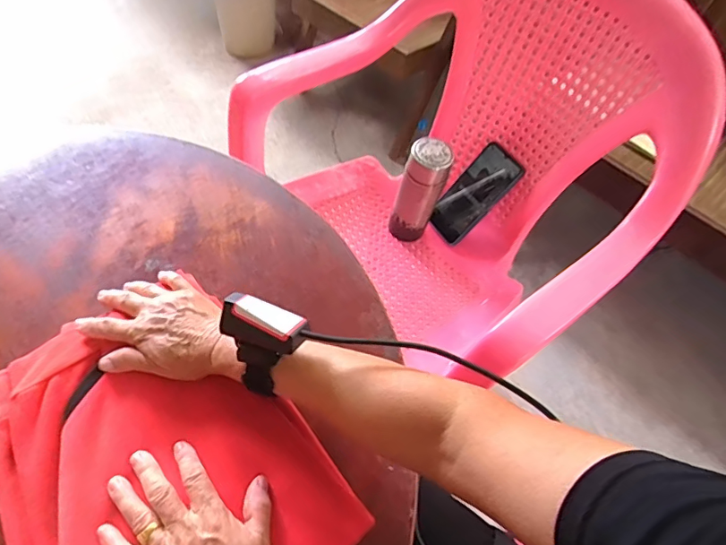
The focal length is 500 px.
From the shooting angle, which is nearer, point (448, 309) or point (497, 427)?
point (497, 427)

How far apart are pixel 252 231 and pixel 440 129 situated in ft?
1.30

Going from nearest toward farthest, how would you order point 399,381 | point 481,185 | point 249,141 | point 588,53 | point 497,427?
point 497,427 → point 399,381 → point 588,53 → point 249,141 → point 481,185

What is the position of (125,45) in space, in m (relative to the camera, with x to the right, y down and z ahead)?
(-0.782, -0.747, 1.584)

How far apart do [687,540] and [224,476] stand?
1.031ft

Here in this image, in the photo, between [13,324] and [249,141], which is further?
[249,141]

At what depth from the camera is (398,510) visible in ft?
1.40

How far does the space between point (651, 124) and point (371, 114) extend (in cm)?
95.6

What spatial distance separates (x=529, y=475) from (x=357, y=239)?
0.57 metres

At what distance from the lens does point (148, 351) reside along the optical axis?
1.403 feet

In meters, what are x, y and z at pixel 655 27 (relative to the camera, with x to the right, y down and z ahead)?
(0.330, -0.278, 0.592)

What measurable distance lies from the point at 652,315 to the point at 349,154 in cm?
83.7

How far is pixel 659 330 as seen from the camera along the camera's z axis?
110.4 cm

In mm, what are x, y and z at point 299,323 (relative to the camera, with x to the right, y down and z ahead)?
(-51, 40, 393)

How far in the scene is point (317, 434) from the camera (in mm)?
451

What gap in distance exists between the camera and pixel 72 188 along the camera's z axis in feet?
1.95

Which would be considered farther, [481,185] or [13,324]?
[481,185]

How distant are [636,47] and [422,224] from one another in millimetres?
349

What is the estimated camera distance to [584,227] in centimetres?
141.0

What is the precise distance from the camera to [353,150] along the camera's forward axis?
55.94 inches

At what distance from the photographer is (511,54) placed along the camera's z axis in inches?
28.47

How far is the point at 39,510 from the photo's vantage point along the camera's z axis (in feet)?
1.25

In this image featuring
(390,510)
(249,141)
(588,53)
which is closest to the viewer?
(390,510)
